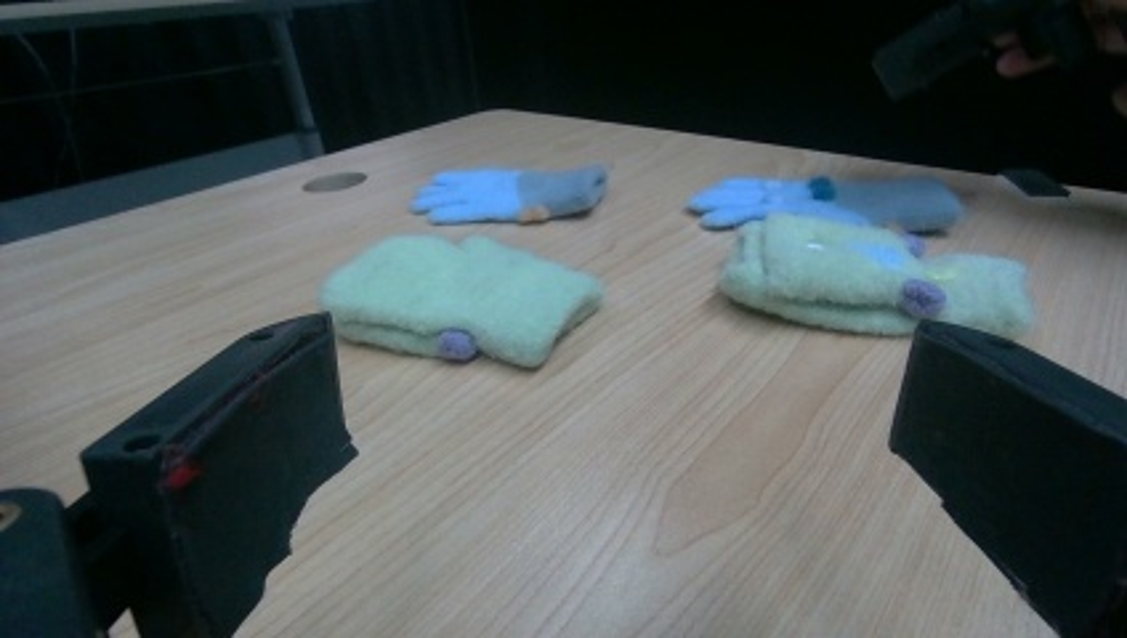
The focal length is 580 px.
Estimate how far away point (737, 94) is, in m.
0.62
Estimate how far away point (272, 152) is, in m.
1.58
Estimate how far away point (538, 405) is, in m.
0.21
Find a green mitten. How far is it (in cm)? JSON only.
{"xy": [431, 299], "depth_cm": 24.2}
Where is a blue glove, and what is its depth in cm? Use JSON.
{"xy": [913, 206], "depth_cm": 30.2}
